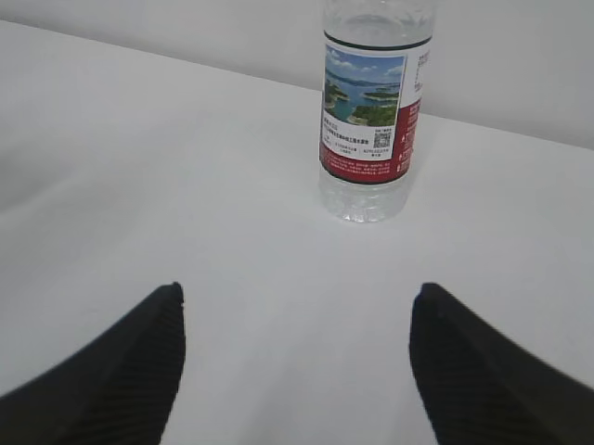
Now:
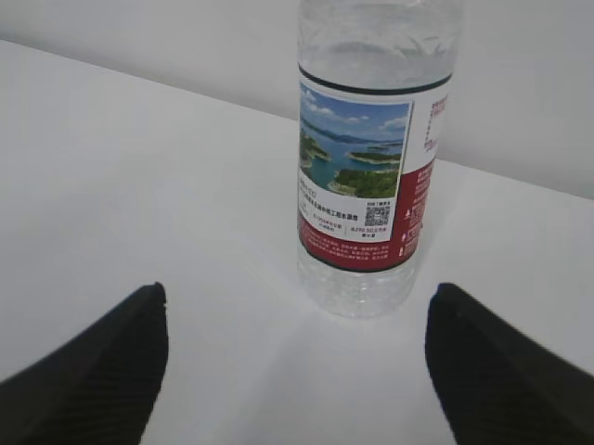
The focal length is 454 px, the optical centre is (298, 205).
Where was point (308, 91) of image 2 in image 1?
[333, 50]
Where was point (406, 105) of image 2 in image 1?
[402, 57]
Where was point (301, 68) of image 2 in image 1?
[327, 34]
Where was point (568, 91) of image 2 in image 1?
[523, 51]
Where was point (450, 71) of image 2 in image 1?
[431, 33]
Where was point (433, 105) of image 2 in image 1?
[420, 57]
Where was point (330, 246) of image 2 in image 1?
[348, 165]
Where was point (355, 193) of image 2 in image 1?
[366, 123]
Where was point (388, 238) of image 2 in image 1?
[389, 157]
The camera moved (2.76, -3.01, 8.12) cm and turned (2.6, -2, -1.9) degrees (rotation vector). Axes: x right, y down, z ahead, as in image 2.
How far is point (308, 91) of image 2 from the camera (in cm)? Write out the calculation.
In image 1: (333, 50)
Lens distortion: small
Corrected for the turn = (333, 50) rotated by (-2.6, 2, 1.9) degrees = (353, 74)
Shift in x = 353 - 308 = 45 px
Pixels from centre = 353 - 298 = 55 px
Depth = (focal length × move right - pixels from centre × move ahead) / shift = (454 × 2.76 - 55 × 8.12) / 45 = (1253.04 - 446.6) / 45 = 806.44 / 45 = 17.9 cm
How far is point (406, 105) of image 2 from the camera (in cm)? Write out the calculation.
In image 1: (402, 57)
Lens distortion: small
Corrected for the turn = (402, 57) rotated by (-2.6, 2, 1.9) degrees = (422, 82)
Shift in y = 82 - 105 = -23 px
Pixels from centre = 82 - 205 = -123 px
Depth = (focal length × move down - pixels from centre × move ahead) / shift = (454 × (-3.01) - (-123) × 8.12) / (-23) = (-1366.54 - (-998.76)) / (-23) = -367.78 / (-23) = 16.0 cm
